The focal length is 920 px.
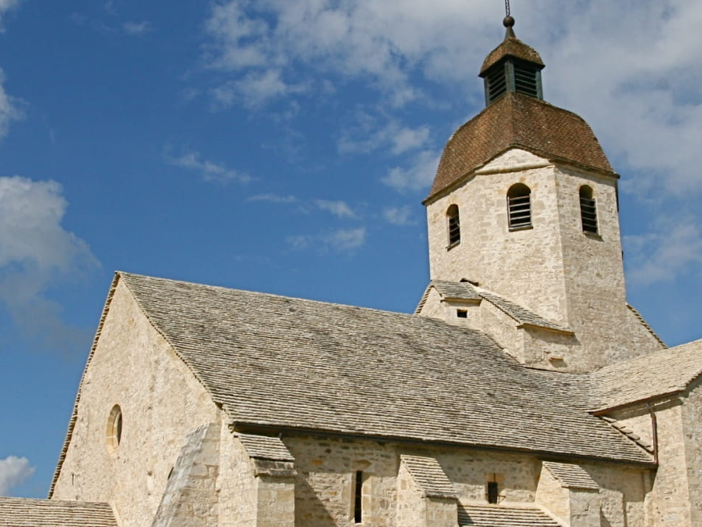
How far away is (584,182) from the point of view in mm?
26536

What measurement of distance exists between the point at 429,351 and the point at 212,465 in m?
7.83

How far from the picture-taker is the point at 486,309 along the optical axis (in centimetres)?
2511

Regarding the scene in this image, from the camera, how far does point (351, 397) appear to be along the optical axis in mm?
17875

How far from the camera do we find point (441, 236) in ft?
90.5

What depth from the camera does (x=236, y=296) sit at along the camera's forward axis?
2179cm

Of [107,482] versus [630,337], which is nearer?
[107,482]

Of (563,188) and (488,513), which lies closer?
(488,513)

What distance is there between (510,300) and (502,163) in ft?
13.0

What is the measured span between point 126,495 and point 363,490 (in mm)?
5494

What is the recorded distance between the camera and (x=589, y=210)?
26.6 metres

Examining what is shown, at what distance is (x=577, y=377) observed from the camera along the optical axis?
23.7 meters

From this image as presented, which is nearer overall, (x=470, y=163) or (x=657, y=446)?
(x=657, y=446)

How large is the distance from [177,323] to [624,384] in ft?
35.5

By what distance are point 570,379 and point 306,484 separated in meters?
9.87

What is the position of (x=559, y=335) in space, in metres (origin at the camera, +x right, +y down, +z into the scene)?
(5.54, 1.92, 24.60)

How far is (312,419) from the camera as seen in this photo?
1631 cm

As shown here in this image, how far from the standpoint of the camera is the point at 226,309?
2066 centimetres

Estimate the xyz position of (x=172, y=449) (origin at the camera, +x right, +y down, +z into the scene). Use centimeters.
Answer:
(-342, 357, 1743)

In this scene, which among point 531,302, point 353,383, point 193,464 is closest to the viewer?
point 193,464

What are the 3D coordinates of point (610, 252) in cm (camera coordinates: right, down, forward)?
(734, -31, 2633)

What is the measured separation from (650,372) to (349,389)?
813 cm

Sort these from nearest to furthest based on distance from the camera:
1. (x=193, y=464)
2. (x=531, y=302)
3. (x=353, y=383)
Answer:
(x=193, y=464), (x=353, y=383), (x=531, y=302)
